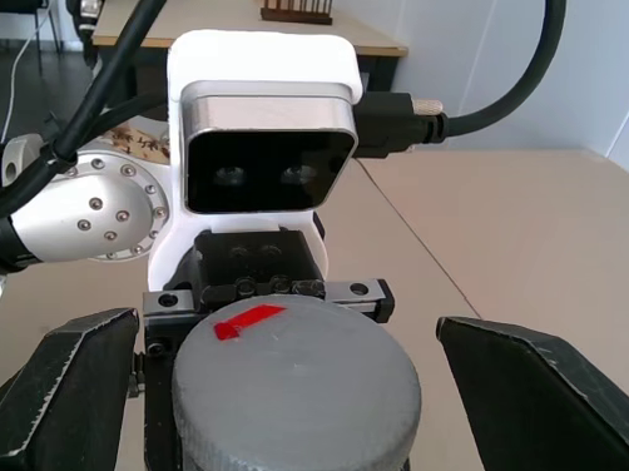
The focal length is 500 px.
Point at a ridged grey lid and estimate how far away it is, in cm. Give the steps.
Pixel: (293, 390)
Opposite edges: (174, 402), (420, 402)
Apparent size = 420 - 174 = 246 px
Actual size ≈ 4.3 cm
Distance from the camera = focal length * actual size / apparent size = 500 * 4.3 / 246 = 8.7 cm
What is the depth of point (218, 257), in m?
0.141
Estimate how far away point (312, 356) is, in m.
0.092
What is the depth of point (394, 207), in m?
0.574
